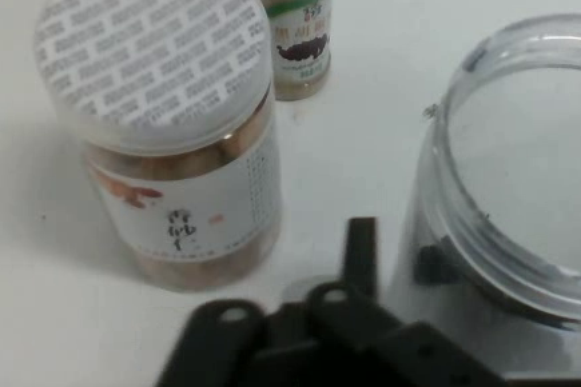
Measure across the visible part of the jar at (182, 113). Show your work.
Real size ≈ 5.7 cm
Opposite edges: (84, 155), (270, 77)
Apparent size = √((270 − 84)² + (155 − 77)²) = 202 px
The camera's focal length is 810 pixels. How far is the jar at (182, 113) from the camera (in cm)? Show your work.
Distance = focal length × real size / apparent size = 810 × 5.7 / 202 = 22.9 cm
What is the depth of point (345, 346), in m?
0.13
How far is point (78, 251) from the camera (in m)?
0.32
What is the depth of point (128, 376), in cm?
29.3
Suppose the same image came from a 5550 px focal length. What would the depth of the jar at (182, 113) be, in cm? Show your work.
Distance = focal length × real size / apparent size = 5550 × 5.7 / 202 = 156.6 cm
